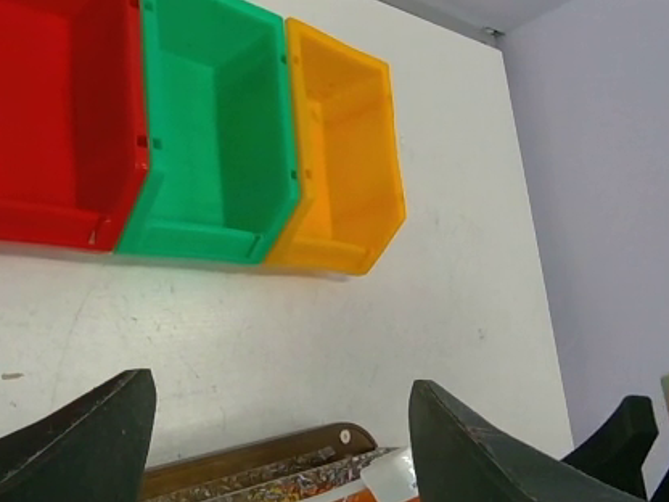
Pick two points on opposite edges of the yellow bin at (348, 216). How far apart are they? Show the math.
Real span ≈ 18.2 cm
Edges: (332, 270), (352, 47)
Span in the image = √((352 - 332)² + (270 - 47)²) = 224 px
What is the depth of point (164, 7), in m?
0.43
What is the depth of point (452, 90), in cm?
77.4
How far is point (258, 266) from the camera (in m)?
0.52
